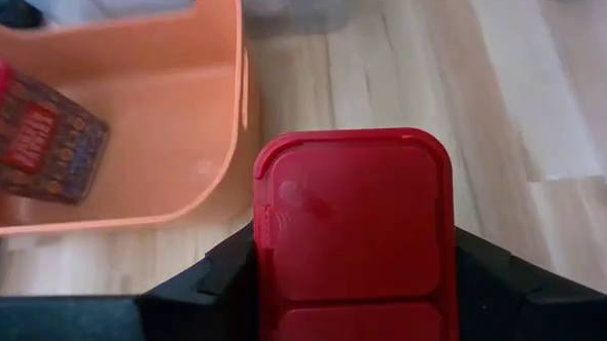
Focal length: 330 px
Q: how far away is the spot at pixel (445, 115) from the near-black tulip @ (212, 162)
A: I'd need a view that shows the near-black tulip, and this one doesn't.
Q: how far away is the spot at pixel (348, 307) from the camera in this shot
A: The camera is 3.0 inches from the spot at pixel (348, 307).
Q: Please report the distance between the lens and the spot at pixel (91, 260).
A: Around 8.4 inches.
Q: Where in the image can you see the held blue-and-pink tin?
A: I can't see the held blue-and-pink tin here.
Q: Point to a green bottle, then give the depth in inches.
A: I can't spot any green bottle.
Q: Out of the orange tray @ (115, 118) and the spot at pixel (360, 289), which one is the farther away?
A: The orange tray @ (115, 118) is farther.
